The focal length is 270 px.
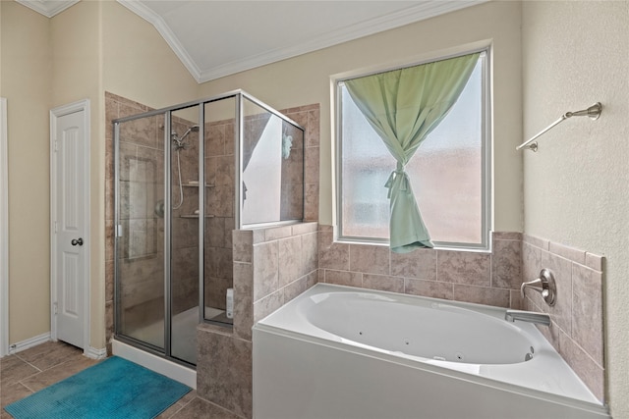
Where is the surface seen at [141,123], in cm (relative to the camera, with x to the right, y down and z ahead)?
(-139, -69, 215)

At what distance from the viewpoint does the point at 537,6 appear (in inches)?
57.9

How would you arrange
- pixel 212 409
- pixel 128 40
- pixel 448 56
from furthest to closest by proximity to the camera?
pixel 128 40 > pixel 448 56 > pixel 212 409

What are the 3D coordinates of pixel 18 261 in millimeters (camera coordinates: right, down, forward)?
(-2415, 425, 2180)

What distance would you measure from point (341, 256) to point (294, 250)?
1.56ft

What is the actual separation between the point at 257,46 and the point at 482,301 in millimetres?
2763

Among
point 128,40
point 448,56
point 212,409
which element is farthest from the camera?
point 128,40

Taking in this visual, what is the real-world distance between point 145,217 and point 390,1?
250cm

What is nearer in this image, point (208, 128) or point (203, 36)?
point (208, 128)

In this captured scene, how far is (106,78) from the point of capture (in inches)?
84.0

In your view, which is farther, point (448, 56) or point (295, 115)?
point (295, 115)

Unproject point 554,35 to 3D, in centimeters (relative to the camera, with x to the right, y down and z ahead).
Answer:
(115, -83, 128)

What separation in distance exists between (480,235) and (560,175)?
741 mm

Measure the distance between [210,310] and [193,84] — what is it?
7.82 feet

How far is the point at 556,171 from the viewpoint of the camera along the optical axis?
1270mm

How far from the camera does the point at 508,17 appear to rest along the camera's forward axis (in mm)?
1726

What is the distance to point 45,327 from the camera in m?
2.35

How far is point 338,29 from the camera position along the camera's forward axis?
7.16ft

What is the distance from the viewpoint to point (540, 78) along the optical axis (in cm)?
144

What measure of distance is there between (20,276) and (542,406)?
345 cm

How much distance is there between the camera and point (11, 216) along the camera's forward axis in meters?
2.13

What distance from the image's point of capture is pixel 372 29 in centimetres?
210

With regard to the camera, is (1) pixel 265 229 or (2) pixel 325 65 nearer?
(1) pixel 265 229
